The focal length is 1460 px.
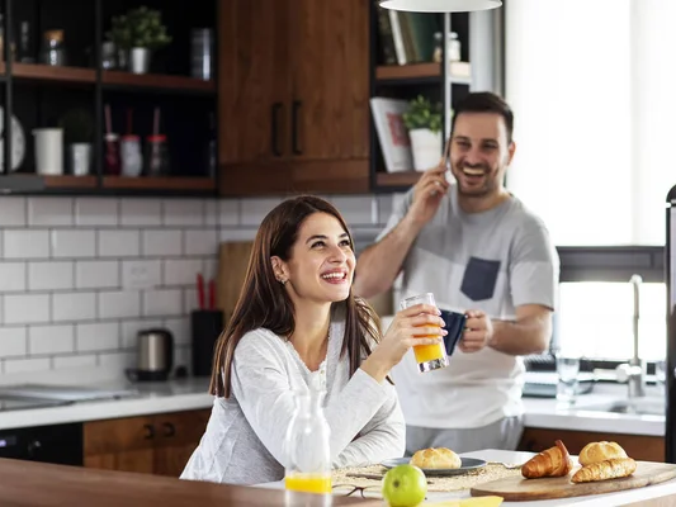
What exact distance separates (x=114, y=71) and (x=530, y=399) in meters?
1.92

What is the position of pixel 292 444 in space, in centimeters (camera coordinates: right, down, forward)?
(-8, 31, 240)

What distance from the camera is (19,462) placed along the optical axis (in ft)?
8.48

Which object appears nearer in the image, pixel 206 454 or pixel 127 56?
pixel 206 454

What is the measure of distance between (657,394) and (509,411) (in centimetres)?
79

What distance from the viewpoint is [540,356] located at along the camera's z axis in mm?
5142

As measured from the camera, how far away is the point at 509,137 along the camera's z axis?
14.0ft

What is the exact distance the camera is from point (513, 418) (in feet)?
13.9

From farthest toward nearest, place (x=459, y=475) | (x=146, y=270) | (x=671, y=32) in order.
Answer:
1. (x=146, y=270)
2. (x=671, y=32)
3. (x=459, y=475)

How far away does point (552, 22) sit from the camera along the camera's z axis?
5.05 meters

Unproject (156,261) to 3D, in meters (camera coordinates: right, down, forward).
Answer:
(-0.71, 0.03, 5.70)

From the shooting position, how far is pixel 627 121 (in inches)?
193

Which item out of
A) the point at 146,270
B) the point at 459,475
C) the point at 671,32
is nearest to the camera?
the point at 459,475

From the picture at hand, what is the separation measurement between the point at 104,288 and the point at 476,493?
3131 mm

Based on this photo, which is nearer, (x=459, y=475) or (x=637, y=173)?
(x=459, y=475)

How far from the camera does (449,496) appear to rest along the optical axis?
8.66 feet

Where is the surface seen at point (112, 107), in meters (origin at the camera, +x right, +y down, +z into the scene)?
(-0.87, -0.56, 5.61)

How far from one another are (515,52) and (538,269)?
1.24 metres

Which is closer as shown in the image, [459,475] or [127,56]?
[459,475]

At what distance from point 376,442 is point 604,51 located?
7.32 feet

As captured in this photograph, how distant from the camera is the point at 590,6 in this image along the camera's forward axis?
16.3 ft

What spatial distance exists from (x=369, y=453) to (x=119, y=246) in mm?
2628

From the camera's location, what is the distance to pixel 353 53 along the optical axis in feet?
17.0
